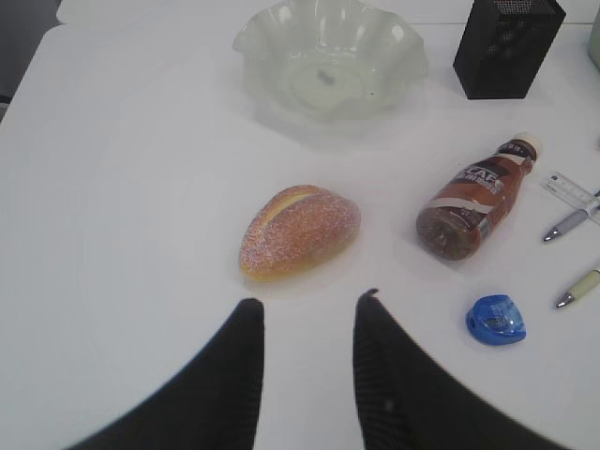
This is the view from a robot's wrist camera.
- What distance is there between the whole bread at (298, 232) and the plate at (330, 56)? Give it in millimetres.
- 319 millimeters
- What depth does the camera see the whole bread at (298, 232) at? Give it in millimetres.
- 355 millimeters
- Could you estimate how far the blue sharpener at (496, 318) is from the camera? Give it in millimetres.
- 364 millimeters
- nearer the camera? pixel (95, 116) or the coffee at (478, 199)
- the coffee at (478, 199)
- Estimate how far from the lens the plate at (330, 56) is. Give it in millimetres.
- 590 millimeters
